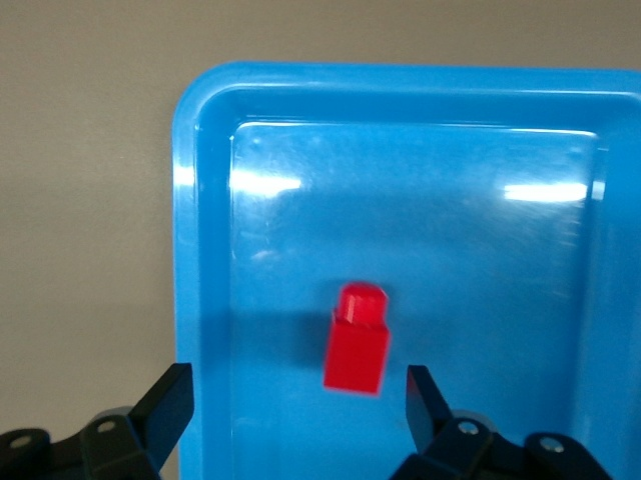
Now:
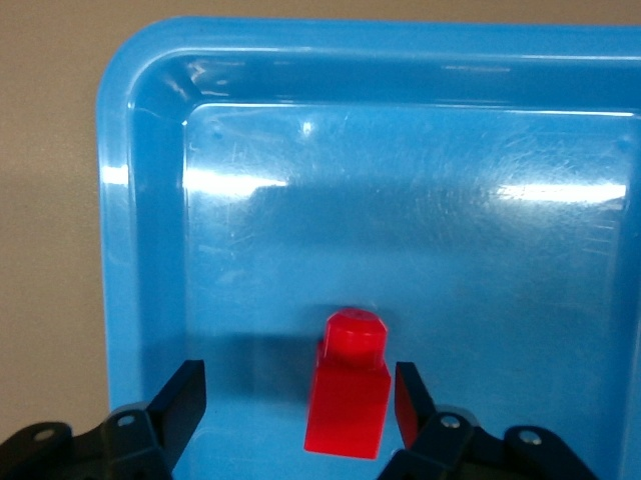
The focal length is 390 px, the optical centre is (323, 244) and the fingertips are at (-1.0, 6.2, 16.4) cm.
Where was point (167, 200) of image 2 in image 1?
[219, 197]
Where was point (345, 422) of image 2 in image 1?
[354, 365]
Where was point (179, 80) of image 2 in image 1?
[231, 107]
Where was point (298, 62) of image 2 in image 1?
[320, 94]
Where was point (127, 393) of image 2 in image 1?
[191, 357]
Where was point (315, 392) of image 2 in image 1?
[331, 343]
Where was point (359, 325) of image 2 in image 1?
[365, 293]
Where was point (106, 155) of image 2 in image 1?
[178, 163]
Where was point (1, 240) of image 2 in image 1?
[88, 227]
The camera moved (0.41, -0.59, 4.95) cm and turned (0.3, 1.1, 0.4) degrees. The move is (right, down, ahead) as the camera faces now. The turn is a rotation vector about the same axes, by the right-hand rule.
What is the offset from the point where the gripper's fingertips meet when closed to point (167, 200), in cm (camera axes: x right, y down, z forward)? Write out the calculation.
In image 1: (219, 197)
Lens distortion: small
With the camera's turn undone = (219, 197) rotated by (-0.3, -1.1, -0.4) degrees = (211, 200)
Parallax in x = 211 - 167 = 44 px
Pixels from centre = 211 - 323 = -112 px
Depth = (focal length · move right - pixels from centre · move ahead) / parallax = (390 · 0.41 - (-112) · 4.95) / 44 = (159.9 - (-554.4)) / 44 = 714.3 / 44 = 16.2 cm
Right of the camera = (x - centre x) · depth / focal length = (167 - 323) · 16.2 / 390 = -6.5 cm
Down from the camera = (y - centre y) · depth / focal length = (200 - 244) · 16.2 / 390 = -1.8 cm
From the fingertips = (right, down, depth) - fingertips = (-6.5, -1.8, 16.2) - (-1.0, 6.2, 16.4) = (-5.5, -8.0, -0.2) cm
Is that point where the fingertips would close? no
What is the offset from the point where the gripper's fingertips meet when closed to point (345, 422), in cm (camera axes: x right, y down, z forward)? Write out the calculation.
In image 1: (354, 365)
Lens distortion: small
With the camera's turn undone = (354, 365) rotated by (-0.3, -1.1, -0.4) degrees = (347, 367)
Parallax in y = 367 - 422 = -55 px
Pixels from centre = 367 - 244 = 123 px
Depth = (focal length · move down - pixels from centre · move ahead) / parallax = (390 · (-0.59) - 123 · 4.95) / (-55) = (-230.1 - 608.85) / (-55) = -838.95 / (-55) = 15.3 cm
Right of the camera = (x - centre x) · depth / focal length = (345 - 323) · 15.3 / 390 = 0.9 cm
Down from the camera = (y - centre y) · depth / focal length = (422 - 244) · 15.3 / 390 = 7.0 cm
From the fingertips = (right, down, depth) - fingertips = (0.9, 7.0, 15.3) - (-1.0, 6.2, 16.4) = (1.9, 0.8, -1.1) cm
Is that point where the fingertips would close? yes
